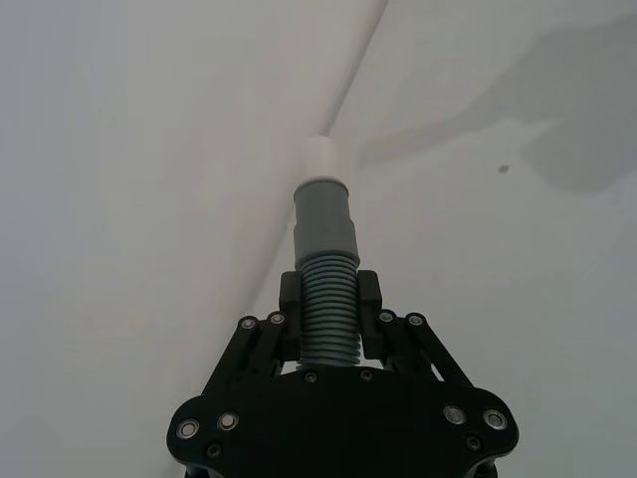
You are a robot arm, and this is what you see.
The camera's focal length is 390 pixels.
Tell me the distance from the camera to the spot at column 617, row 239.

18.6 cm

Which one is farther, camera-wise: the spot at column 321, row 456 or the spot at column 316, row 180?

The spot at column 316, row 180

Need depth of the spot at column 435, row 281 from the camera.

20.8 cm

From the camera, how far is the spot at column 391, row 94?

31.8 cm

